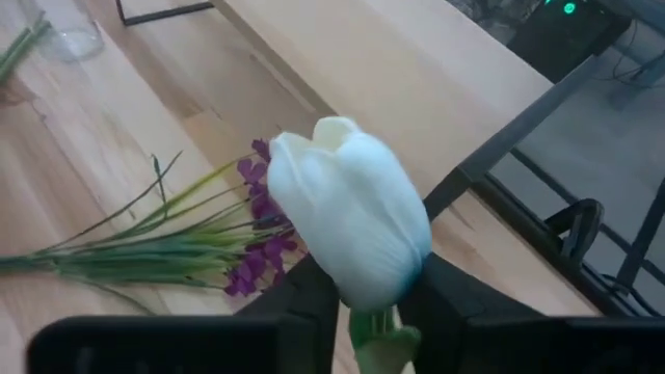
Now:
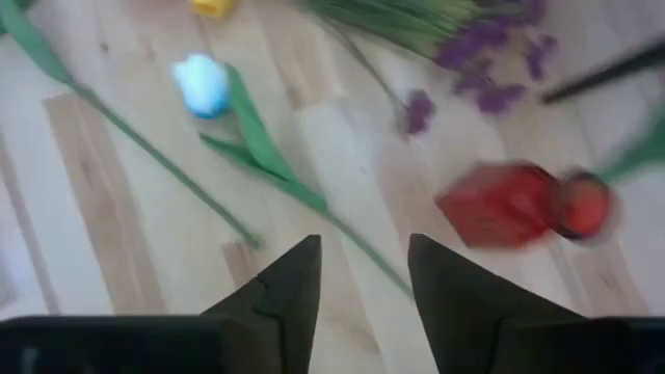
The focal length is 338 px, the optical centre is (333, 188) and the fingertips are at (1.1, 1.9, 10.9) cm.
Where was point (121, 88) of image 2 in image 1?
out of view
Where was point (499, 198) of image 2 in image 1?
out of view
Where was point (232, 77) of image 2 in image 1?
out of view
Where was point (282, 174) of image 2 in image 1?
out of view
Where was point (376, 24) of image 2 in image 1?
[158, 273]
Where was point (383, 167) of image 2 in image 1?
out of view
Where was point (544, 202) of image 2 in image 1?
out of view
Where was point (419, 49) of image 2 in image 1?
[208, 283]
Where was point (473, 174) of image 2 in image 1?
out of view
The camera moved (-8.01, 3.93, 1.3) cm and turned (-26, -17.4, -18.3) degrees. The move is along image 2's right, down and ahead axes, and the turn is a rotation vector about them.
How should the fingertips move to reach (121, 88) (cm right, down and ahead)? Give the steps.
Match in image 1: out of view, so can't triangulate
Depth ≈ 26.0 cm
Right of the camera ≈ -16.5 cm
Down from the camera ≈ -7.7 cm
From the fingertips = (right, down, depth) - fingertips = (-16.5, -7.7, 26.0) - (1.1, 1.9, 10.9) = (-17.6, -9.6, 15.1) cm
Between the fingers? no
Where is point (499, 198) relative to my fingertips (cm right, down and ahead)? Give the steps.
Match in image 1: out of view, so can't triangulate
Depth ≈ 19.3 cm
Right of the camera = (x - centre x) × depth / focal length = (499 - 333) × 19.3 / 338 = 9.5 cm
Down from the camera = (y - centre y) × depth / focal length = (198 - 188) × 19.3 / 338 = 0.6 cm
From the fingertips = (right, down, depth) - fingertips = (9.5, 0.6, 19.3) - (1.1, 1.9, 10.9) = (8.4, -1.3, 8.4) cm
Between the fingers? no
